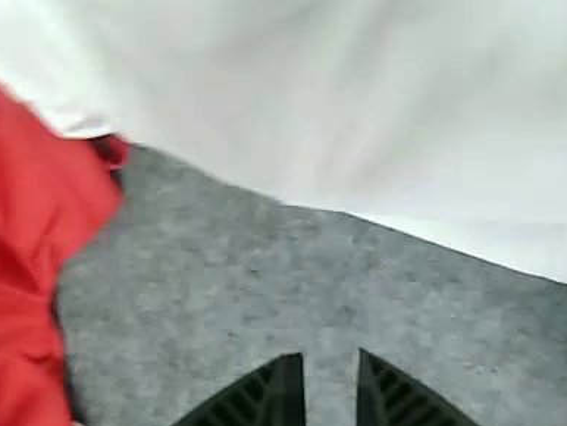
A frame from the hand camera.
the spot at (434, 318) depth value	206 millimeters
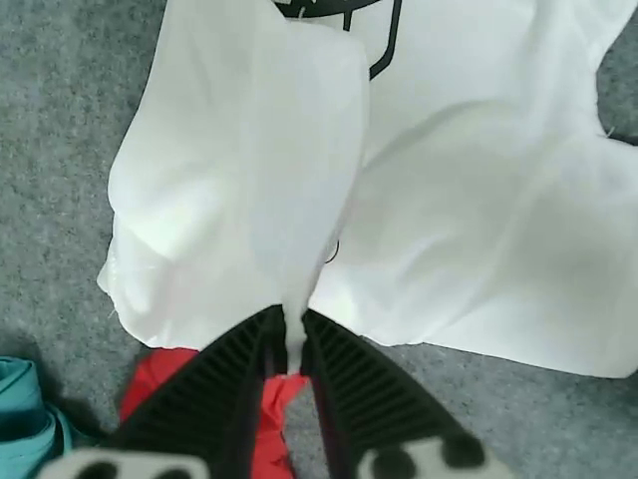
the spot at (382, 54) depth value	193 millimeters
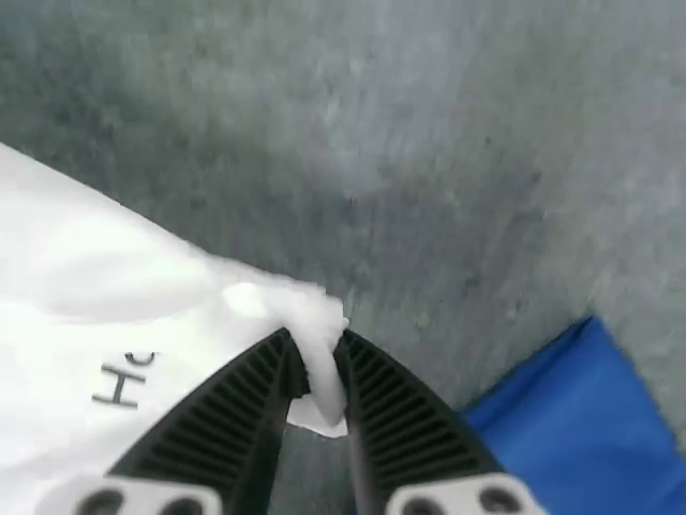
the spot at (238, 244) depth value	215 millimeters
